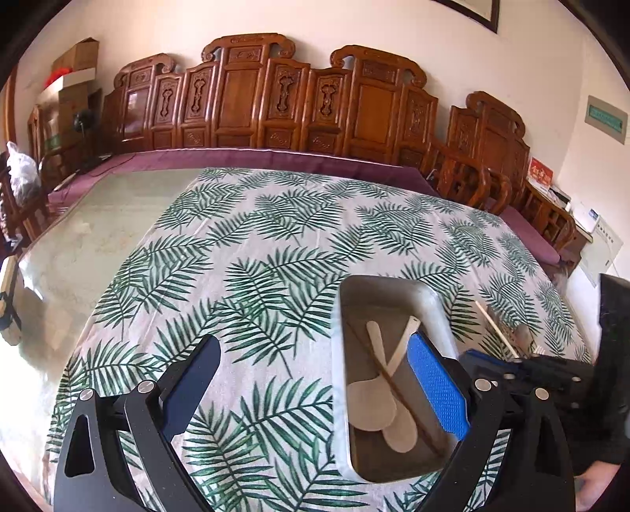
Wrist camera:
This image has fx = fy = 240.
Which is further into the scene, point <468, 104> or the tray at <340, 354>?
point <468, 104>
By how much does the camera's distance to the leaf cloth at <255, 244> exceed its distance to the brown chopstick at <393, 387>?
approximately 5.9 in
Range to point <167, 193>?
approximately 18.2 in
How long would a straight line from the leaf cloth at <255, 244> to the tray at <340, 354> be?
approximately 9.2 in
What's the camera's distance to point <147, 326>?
approximately 9.2 in
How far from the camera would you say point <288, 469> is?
approximately 6.1 in
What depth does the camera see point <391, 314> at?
approximately 11.5 in
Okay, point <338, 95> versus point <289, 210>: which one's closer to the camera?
point <289, 210>
